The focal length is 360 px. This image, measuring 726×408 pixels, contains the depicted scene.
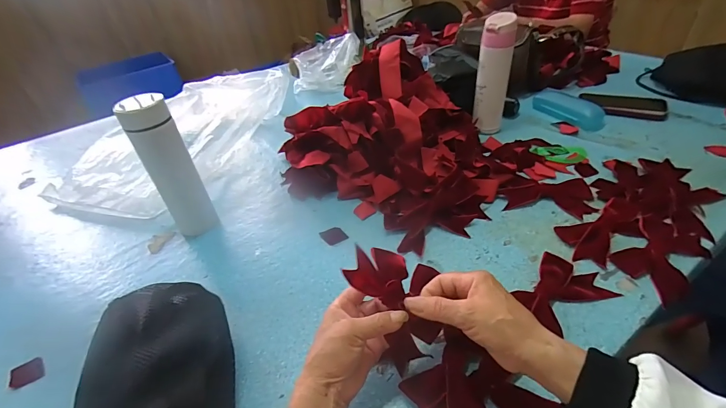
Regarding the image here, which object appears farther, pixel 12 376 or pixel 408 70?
pixel 408 70

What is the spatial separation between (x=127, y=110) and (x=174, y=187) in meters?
0.13

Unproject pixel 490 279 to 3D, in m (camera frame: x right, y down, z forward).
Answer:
(0.120, 0.071, 0.335)

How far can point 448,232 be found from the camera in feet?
1.75

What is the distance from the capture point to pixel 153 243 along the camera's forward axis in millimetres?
583

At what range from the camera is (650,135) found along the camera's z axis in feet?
2.22

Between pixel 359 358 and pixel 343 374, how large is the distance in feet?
0.07

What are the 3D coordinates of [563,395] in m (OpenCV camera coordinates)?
(0.157, 0.149, 0.280)

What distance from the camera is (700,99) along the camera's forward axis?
76.3 centimetres

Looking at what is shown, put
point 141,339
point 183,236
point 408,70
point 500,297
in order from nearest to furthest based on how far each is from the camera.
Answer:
point 500,297
point 141,339
point 183,236
point 408,70

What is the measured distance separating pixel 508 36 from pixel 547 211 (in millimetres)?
320

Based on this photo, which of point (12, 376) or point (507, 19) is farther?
point (507, 19)

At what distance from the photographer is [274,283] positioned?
1.625 ft

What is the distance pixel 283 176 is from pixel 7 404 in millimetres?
473

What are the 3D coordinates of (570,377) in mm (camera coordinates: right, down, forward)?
(158, 132, 274)

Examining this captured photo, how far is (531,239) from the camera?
20.06 inches

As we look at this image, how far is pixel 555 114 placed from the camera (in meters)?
0.78

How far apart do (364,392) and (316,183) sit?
35.2 centimetres

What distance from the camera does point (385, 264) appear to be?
38.0cm

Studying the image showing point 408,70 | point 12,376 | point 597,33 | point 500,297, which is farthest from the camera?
point 597,33

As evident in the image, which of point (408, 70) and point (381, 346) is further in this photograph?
point (408, 70)

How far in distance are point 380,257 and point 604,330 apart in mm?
264

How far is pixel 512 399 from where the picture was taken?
34.8 centimetres
